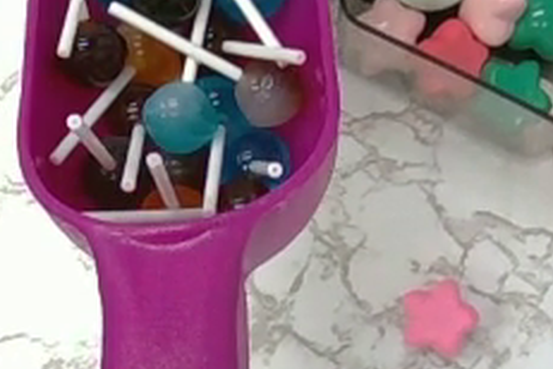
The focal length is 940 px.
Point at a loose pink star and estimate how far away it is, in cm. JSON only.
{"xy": [439, 319], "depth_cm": 29.4}
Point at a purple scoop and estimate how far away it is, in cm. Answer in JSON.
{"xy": [173, 73], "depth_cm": 18.9}
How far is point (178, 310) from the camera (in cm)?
14.0
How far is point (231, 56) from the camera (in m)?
0.187
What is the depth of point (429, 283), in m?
0.307
